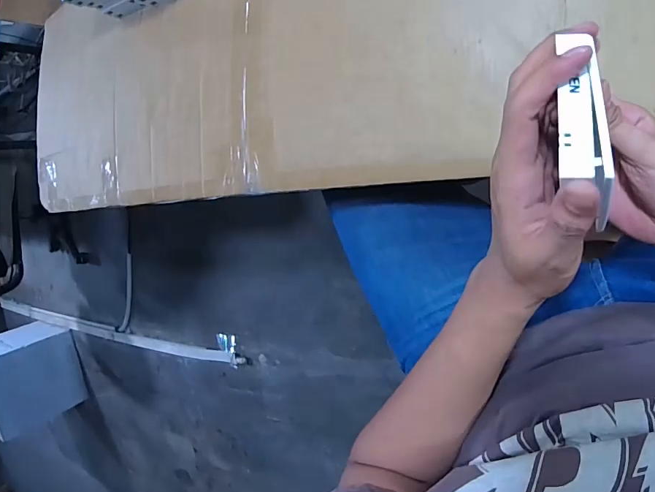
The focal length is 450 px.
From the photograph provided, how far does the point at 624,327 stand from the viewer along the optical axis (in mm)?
321

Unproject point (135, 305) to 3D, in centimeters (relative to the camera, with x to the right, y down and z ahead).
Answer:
(-87.3, 26.9, 186.7)

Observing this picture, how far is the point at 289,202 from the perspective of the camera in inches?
55.66

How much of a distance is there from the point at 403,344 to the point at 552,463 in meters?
0.26

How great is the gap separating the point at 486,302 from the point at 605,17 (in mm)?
296

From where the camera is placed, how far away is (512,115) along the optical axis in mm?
201

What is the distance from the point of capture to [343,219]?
1.880 ft

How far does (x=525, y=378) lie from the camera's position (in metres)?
0.34

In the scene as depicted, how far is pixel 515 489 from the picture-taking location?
0.786 ft

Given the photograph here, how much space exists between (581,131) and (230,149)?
43.3cm

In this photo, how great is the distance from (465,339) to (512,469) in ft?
0.33

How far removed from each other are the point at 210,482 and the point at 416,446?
6.178 feet

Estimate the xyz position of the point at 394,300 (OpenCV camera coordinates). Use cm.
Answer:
(7.4, 6.0, 49.8)

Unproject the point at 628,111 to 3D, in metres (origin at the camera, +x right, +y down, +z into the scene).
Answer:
(0.204, -0.094, 0.251)

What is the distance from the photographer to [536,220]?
0.22m

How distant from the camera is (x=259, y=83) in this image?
50.4 cm

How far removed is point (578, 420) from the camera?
26.9 cm
